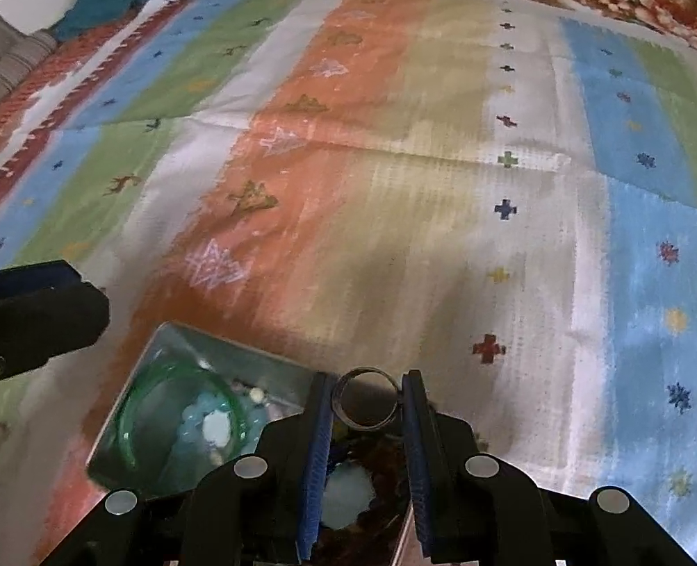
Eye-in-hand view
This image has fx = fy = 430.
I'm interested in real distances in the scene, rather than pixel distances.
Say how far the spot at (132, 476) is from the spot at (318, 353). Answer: 13.1 centimeters
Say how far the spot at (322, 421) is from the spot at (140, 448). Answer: 14.8 centimeters
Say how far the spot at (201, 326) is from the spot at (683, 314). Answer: 33.8 centimeters
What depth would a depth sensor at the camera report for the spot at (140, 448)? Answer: 19.0 centimeters
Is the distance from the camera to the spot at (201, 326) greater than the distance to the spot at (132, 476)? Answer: yes
